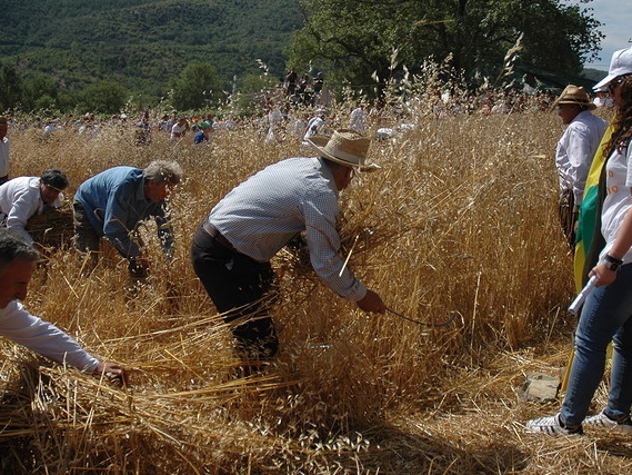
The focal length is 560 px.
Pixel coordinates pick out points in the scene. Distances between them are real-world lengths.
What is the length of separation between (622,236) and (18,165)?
9.18 metres

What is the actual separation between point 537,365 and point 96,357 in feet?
8.40

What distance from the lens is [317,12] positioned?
2526cm

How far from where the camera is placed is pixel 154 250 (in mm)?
3813

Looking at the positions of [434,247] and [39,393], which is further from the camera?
[434,247]

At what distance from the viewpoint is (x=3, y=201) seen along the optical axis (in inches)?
175

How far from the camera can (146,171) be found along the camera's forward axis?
13.7ft

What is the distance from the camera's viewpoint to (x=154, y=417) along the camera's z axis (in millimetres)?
2130

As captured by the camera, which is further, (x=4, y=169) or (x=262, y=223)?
(x=4, y=169)

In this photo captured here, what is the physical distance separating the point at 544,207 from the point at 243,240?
2.80m

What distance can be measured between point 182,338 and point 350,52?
77.3 feet

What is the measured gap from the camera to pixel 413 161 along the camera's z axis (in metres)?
4.06

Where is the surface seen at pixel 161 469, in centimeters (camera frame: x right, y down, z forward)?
(-60, 90, 216)

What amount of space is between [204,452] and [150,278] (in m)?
1.62

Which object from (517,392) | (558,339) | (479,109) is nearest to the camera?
(517,392)

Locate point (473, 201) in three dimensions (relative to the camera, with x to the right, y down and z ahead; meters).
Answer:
(1.06, -0.24, 3.74)

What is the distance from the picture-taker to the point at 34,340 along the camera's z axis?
7.44ft

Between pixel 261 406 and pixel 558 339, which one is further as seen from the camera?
pixel 558 339

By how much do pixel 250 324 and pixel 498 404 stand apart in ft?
4.73

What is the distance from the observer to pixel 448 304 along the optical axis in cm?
372

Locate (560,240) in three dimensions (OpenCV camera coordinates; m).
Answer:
(1.86, 0.03, 4.25)

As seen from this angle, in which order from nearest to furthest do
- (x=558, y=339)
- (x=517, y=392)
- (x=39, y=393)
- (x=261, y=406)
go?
(x=39, y=393)
(x=261, y=406)
(x=517, y=392)
(x=558, y=339)

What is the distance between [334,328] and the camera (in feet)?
9.95
